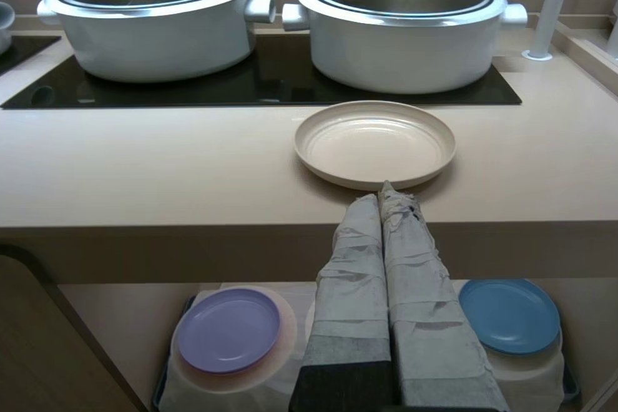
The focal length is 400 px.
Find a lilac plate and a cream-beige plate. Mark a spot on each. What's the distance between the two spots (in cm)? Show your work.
Lilac plate: at (233, 323), depth ≈ 79.2 cm
Cream-beige plate: at (368, 142), depth ≈ 52.0 cm
Gap across the image ≈ 39.3 cm
Depth gap = 79.2 - 52.0 = 27.2 cm
Distance = sqrt(gap across the image^2 + depth gap^2) = sqrt(39.3^2 + 27.2^2) = 47.8 cm
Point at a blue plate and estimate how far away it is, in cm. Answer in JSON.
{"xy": [510, 308], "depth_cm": 80.7}
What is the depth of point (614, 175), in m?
0.470
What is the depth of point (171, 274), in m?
0.454
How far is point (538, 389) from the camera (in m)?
0.716
